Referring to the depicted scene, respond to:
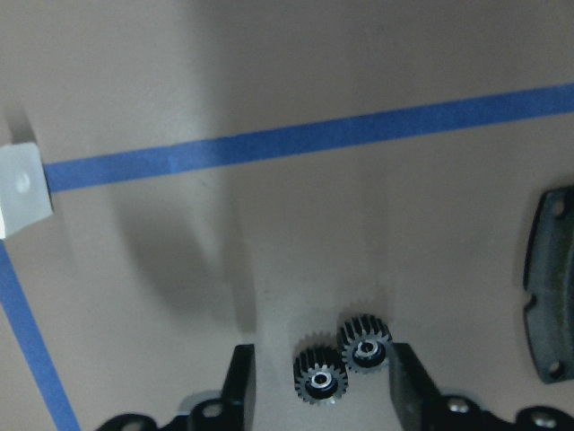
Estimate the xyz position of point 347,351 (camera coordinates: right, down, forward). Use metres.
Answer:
(0.022, 0.052, 0.161)

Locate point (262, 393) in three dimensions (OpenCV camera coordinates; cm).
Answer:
(-1.2, 7.6, 17.8)

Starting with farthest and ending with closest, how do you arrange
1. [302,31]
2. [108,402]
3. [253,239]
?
[108,402], [253,239], [302,31]

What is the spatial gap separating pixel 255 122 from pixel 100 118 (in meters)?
0.051

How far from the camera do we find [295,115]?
0.459ft

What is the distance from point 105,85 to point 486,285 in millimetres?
158

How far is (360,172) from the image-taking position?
14.8 centimetres

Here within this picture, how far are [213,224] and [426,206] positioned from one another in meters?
0.078

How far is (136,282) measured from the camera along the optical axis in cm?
15.7

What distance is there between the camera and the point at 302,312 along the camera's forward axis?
0.166 meters

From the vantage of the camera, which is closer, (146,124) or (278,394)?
(146,124)

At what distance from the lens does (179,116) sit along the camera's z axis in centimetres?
13.8

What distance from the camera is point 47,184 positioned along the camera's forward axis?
144mm

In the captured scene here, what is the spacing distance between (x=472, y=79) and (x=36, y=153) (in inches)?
5.82

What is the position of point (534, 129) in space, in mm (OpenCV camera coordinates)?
(86, -31, 146)

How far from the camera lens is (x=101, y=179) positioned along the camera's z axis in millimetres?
143

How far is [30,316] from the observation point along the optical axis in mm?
160

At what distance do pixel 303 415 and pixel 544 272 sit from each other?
11.6cm

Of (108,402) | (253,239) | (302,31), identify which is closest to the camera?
(302,31)

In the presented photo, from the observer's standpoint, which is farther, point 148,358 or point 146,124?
point 148,358

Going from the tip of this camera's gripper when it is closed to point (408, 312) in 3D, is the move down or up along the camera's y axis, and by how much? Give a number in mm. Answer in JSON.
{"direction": "up", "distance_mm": 19}

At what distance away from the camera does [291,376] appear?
176 millimetres

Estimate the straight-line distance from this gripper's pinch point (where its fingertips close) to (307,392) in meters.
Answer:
0.015

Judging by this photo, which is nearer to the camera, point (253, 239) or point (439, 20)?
point (439, 20)

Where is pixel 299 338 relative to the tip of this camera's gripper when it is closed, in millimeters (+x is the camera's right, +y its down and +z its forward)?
(-8, -8, 10)

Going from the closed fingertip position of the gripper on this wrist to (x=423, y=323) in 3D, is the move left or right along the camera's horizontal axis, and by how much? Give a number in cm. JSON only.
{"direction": "right", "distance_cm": 4.3}
